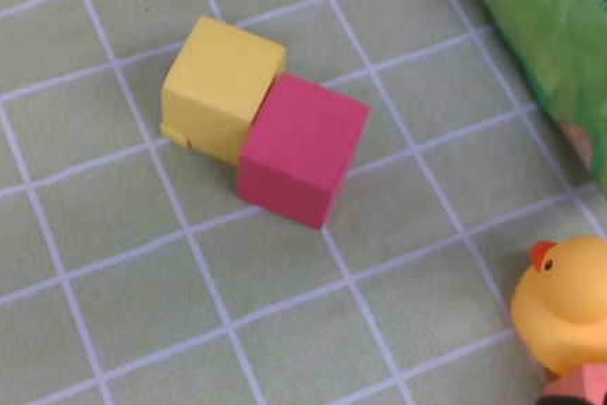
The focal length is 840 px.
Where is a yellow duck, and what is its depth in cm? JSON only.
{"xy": [581, 304], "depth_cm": 28.1}
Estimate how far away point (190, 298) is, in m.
0.314
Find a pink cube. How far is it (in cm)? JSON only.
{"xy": [302, 142], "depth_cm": 30.0}
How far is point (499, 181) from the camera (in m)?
0.340
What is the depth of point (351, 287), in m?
0.319
